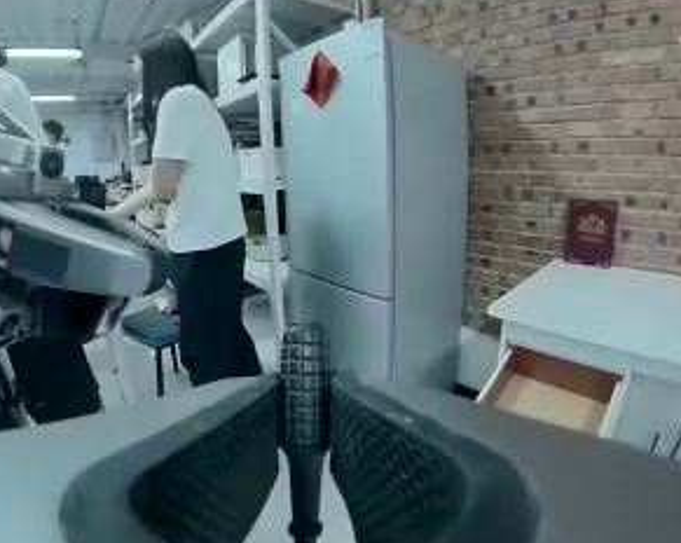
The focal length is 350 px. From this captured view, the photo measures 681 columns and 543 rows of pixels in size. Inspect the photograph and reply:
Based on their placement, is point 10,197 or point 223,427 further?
point 10,197

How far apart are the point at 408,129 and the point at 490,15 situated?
695 millimetres

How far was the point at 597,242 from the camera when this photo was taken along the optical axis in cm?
107.7

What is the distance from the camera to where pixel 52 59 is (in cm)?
281.6

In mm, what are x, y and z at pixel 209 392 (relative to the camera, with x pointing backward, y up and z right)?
(-103, -37, -39)

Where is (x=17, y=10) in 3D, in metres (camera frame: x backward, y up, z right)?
(-2.038, 2.407, -3.194)

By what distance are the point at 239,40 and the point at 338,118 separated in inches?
30.90

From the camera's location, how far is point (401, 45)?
0.92 metres

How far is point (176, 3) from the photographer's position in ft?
7.43

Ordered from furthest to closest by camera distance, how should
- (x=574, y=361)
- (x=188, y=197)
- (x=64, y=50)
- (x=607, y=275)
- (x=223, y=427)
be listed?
(x=64, y=50)
(x=607, y=275)
(x=188, y=197)
(x=574, y=361)
(x=223, y=427)

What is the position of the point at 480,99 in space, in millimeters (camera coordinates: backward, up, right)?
(-1269, 669, 581)

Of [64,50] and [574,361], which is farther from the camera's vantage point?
[64,50]

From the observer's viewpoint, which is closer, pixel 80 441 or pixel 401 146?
pixel 80 441

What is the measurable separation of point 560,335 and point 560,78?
90.9cm

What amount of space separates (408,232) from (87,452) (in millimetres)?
1102

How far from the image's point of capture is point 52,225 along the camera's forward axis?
0.14 meters

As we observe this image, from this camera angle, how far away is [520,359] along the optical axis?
3.027ft

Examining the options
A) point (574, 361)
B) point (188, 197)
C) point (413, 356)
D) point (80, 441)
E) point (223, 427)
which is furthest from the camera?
point (413, 356)

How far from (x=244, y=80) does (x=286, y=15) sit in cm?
41.3

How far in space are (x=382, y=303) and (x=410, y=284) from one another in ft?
0.45

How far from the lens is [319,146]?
1.13m

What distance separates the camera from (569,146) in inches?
43.05

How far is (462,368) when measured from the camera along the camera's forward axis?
5.302 feet
